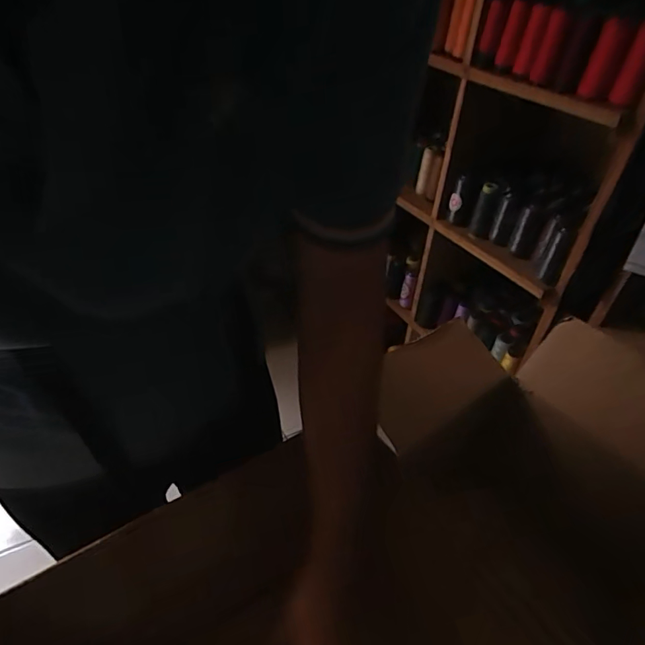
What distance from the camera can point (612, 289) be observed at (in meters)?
0.769

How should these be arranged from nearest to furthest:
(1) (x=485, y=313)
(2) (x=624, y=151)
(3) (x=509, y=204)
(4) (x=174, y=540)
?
(4) (x=174, y=540), (2) (x=624, y=151), (3) (x=509, y=204), (1) (x=485, y=313)

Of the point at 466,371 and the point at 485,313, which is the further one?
the point at 485,313

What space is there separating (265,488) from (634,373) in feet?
1.676

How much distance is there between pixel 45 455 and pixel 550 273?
87.4 centimetres

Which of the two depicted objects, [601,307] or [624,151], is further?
[601,307]

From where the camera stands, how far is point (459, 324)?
725 millimetres

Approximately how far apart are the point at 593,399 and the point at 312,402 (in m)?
0.489

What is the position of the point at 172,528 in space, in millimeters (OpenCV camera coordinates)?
(-141, 194, 428)

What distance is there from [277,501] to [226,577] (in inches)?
4.54

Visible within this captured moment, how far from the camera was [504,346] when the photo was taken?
3.446ft

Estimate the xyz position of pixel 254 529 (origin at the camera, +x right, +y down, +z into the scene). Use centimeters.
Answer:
(-6.8, 20.8, 45.8)

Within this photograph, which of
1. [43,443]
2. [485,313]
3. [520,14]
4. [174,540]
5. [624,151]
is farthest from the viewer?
[485,313]

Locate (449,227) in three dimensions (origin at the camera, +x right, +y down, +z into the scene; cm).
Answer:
(29.2, -21.8, 106.3)

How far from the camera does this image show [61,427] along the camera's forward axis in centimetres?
37.2

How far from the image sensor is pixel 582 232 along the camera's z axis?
2.629 ft

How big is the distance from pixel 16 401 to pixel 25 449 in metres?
0.064

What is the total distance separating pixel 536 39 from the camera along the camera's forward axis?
29.76 inches

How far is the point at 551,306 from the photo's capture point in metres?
0.906

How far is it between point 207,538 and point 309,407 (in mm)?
193

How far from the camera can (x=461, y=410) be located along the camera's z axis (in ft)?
2.353

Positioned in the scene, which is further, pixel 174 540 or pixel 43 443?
pixel 174 540

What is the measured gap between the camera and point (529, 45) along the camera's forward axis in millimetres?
767
